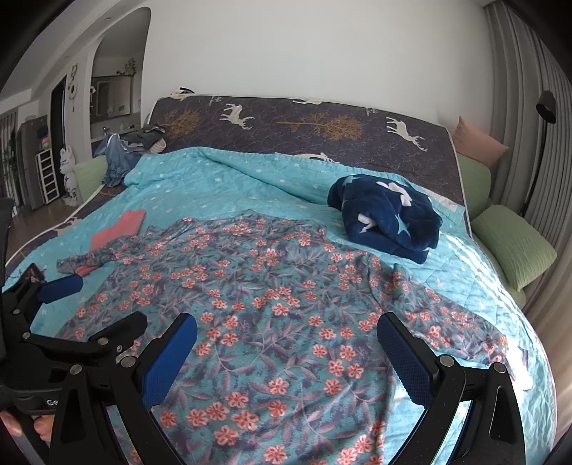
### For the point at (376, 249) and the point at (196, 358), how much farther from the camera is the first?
217 mm

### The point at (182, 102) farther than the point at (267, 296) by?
795 mm

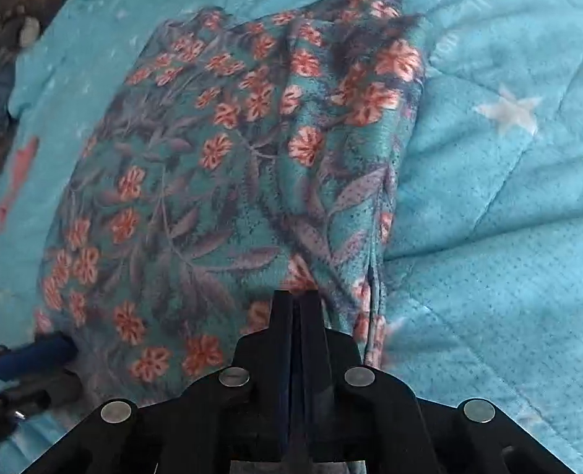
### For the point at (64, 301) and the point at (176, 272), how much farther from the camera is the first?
38 mm

